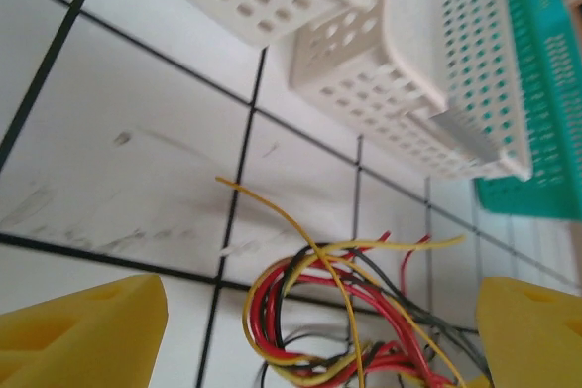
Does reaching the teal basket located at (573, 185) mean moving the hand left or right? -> right
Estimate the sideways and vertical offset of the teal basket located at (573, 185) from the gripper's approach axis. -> right by 9.0in, then down by 4.3in
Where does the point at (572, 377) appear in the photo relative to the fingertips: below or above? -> below
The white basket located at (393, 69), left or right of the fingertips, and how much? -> right by 1.6in
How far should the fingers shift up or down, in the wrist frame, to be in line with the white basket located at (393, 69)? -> up by 0.7in
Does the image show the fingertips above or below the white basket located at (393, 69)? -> below
